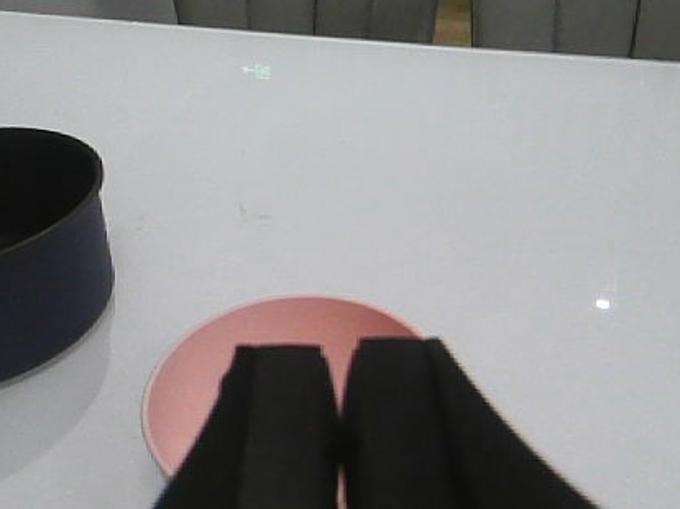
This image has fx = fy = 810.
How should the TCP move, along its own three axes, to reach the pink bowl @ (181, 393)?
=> Left 0.068 m; down 0.150 m; forward 0.215 m.
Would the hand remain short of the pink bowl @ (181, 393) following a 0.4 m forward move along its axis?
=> No.
